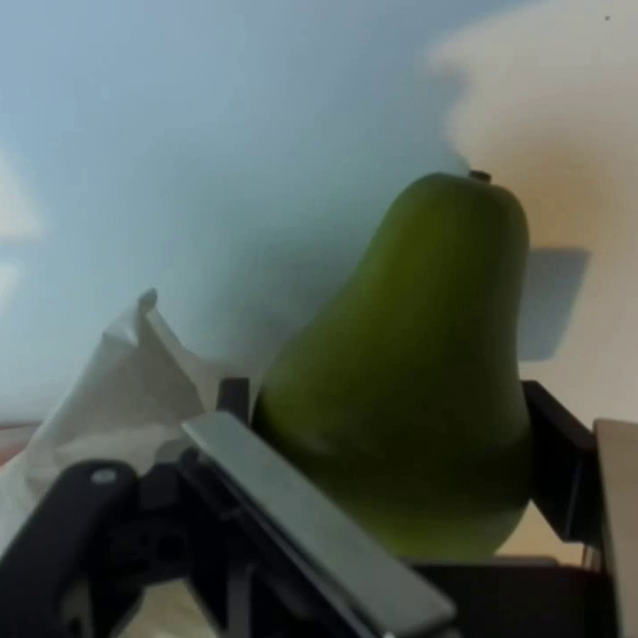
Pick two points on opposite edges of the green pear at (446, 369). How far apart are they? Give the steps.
Actual size ≈ 5.0 cm
Opposite edges: (339, 289), (530, 432)
Apparent size = √((530 - 339)² + (432 - 289)²) = 239 px
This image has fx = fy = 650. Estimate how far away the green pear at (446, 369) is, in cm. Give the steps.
Distance from the camera = focal length · actual size / apparent size = 650 · 5.0 / 239 = 13.6 cm
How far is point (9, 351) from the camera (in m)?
0.197
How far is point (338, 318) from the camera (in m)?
0.139
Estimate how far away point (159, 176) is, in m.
0.168
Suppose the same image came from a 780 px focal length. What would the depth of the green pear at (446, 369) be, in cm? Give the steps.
Distance from the camera = focal length · actual size / apparent size = 780 · 5.0 / 239 = 16.3 cm
